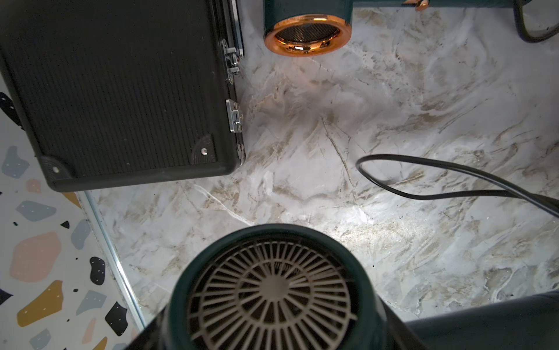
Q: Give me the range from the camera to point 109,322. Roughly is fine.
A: about 14 in
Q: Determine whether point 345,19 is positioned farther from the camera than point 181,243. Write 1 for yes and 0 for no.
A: 0
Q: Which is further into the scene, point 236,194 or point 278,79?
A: point 236,194
